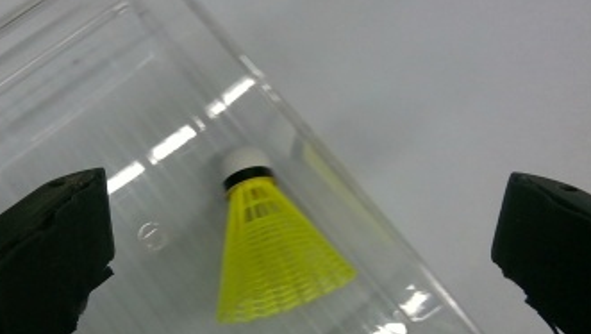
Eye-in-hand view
Query: Depth of the spot at (427, 204) from the viewer? (in cm) Tell me briefly.
Result: Measured from the camera, the spot at (427, 204) is 22.2 cm away.
Query: Distance from the spot at (524, 147) to the spot at (427, 204)? (in cm) Tell me briefly.
Result: The spot at (427, 204) and the spot at (524, 147) sit about 6.8 cm from each other.
Query: The spot at (9, 154) is how far from the camera? (in cm) Tell me briefly.
Result: From the lens, the spot at (9, 154) is about 20.3 cm away.
